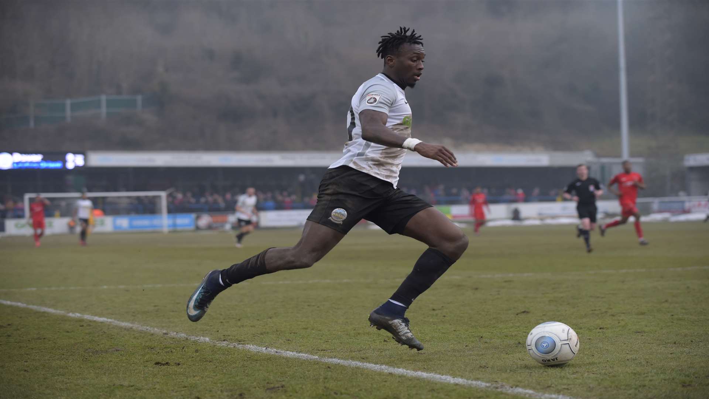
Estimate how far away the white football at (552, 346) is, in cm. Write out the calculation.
Endpoints: (525, 343), (579, 343)
Actual size ≈ 32.9 cm
Apparent size = 579 − 525 = 54 px
Focal length ≈ 730 px
Distance = focal length × actual size ÷ apparent size = 730 × 32.9 ÷ 54 = 444.8 cm
